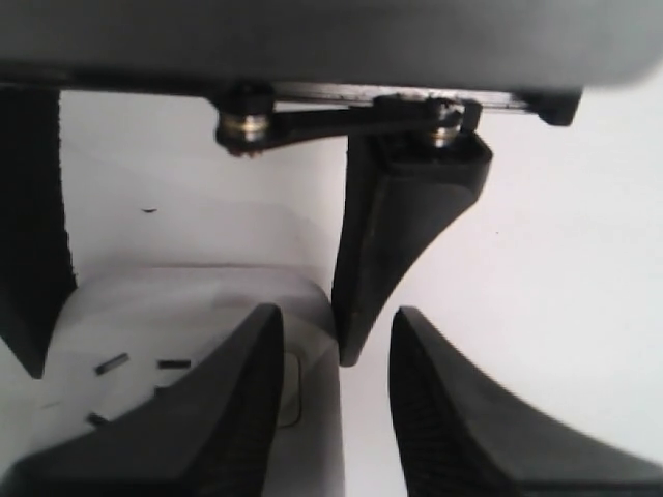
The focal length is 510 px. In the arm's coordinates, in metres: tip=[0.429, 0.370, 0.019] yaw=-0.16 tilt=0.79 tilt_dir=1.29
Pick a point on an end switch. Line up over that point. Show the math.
End switch: at (290, 389)
Where the gripper would land: (329, 378)
Gap right in the picture ≈ -0.010 m
Gap up in the picture ≈ -0.004 m
Picture right, in the arm's axes = (cos(yaw), sin(yaw)) = (cos(-0.16), sin(-0.16)) = (0.987, -0.159)
Picture up, in the arm's axes = (-sin(yaw), cos(yaw)) = (0.159, 0.987)
Move = gap right · picture right + gap up · picture up = -0.010 · (0.987, -0.159) + (-0.004) · (0.159, 0.987) = (-0.011, -0.002) m
Goal = tip + move = (0.429, 0.370) + (-0.011, -0.002) = (0.418, 0.368) m
Length of the move = √((-0.011)² + (-0.002)²) = 0.011 m
Lined up to begin with (within 0.02 m)? 0.011 < 0.02, so yes
